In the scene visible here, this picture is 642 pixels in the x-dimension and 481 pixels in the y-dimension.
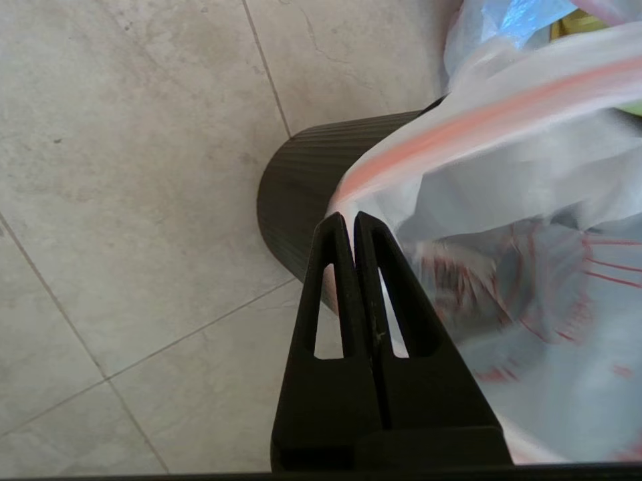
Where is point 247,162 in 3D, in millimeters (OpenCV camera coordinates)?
(-87, -92, 513)

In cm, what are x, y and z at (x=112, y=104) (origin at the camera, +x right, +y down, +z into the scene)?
(-21.3, -13.8, 43.9)

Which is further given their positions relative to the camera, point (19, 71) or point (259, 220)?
point (259, 220)

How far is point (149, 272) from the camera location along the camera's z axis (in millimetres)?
488

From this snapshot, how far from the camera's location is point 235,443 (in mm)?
583

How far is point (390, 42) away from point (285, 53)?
0.155 meters

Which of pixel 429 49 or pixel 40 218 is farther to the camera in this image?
pixel 429 49

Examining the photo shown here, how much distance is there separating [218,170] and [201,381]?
26.5 cm

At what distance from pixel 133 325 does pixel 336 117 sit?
0.354 meters

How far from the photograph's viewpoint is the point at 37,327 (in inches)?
17.58

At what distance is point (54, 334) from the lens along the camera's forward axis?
455 millimetres

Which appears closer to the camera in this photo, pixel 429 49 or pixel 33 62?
pixel 33 62

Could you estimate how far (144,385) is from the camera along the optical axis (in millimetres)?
511

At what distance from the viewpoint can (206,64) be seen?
0.473m

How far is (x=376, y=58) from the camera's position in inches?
22.85

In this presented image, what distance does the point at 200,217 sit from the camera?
50.2cm

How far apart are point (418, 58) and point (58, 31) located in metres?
0.428

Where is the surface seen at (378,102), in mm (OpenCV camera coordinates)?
(77, -187, 593)

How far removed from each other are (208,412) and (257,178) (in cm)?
30.7

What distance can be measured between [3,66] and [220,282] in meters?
0.303

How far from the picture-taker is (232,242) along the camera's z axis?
526 millimetres
